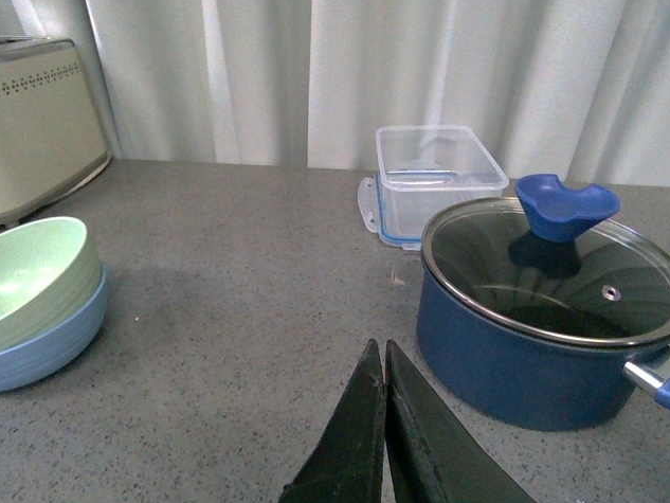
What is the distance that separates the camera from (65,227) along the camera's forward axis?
1.095ft

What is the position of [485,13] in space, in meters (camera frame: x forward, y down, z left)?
(0.524, -0.297, -0.188)

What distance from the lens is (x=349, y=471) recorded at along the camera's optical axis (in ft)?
0.201

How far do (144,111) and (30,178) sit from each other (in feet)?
0.653

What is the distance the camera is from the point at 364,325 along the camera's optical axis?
14.16 inches

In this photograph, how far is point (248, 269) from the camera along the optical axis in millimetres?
429

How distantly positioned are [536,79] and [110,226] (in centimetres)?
58.2

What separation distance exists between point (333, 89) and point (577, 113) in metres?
0.339

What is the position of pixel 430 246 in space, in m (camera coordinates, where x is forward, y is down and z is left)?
(0.296, -0.004, -0.067)

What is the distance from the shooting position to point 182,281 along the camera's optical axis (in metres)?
0.412

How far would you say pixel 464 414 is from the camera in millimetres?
284

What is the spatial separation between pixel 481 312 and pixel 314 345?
145mm

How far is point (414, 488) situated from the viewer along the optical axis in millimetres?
71

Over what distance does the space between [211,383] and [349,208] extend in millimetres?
310

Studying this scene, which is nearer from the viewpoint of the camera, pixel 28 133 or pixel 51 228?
pixel 51 228

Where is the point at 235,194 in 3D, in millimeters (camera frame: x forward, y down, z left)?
(584, -79, 138)

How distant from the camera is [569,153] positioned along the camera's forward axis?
2.015ft

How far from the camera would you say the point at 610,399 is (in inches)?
9.95

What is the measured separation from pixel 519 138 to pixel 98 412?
60.9 cm

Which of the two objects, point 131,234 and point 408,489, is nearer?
point 408,489

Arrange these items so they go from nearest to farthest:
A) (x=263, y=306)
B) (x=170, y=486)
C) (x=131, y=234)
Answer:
(x=170, y=486) < (x=263, y=306) < (x=131, y=234)

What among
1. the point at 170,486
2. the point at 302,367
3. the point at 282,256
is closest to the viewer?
the point at 170,486

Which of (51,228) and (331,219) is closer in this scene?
(51,228)
